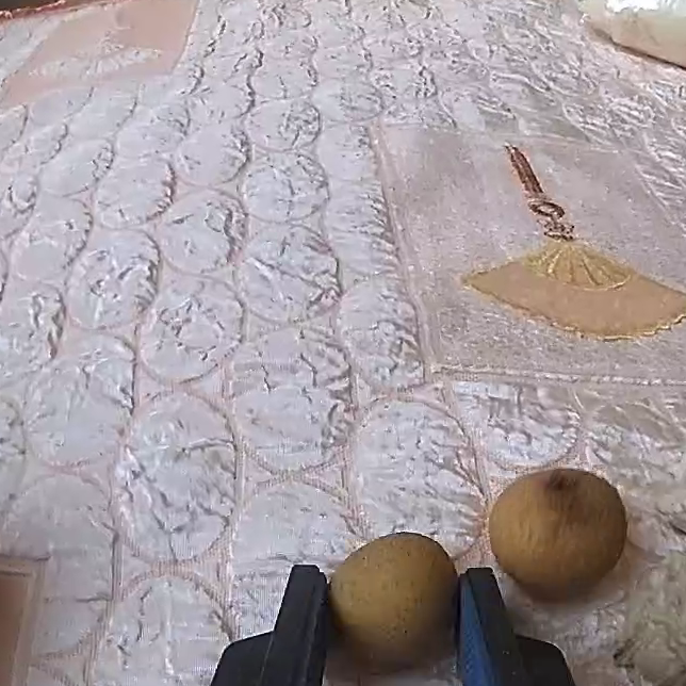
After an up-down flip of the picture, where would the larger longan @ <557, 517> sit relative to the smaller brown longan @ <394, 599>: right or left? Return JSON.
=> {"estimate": "right"}
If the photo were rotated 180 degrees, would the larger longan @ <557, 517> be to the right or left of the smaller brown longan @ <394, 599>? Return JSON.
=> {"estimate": "left"}
